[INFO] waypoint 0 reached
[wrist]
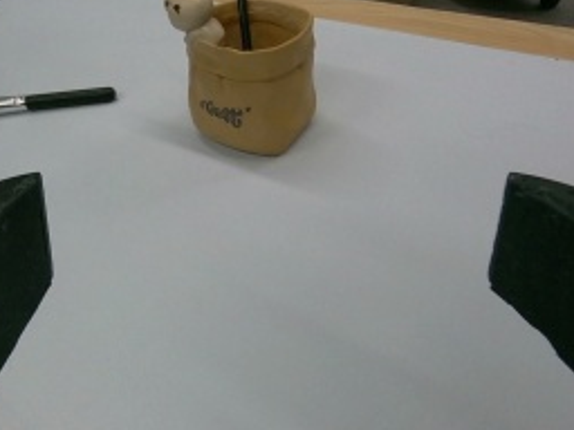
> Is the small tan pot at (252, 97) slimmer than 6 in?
yes
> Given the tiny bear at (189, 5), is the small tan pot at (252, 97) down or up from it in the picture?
down
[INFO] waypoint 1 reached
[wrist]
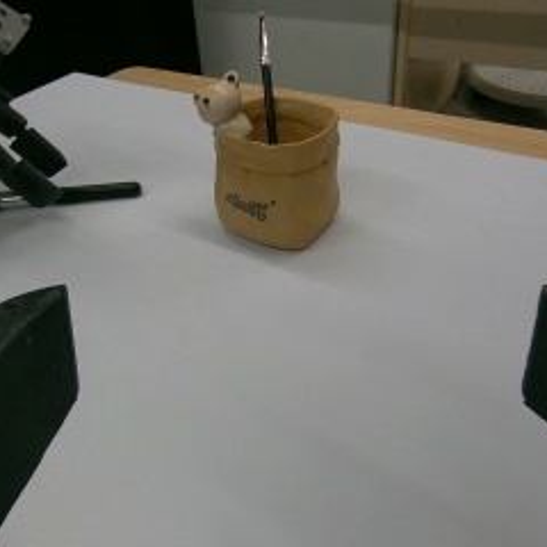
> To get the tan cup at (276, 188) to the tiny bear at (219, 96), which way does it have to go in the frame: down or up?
up
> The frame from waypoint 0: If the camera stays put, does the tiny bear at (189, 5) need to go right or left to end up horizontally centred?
right
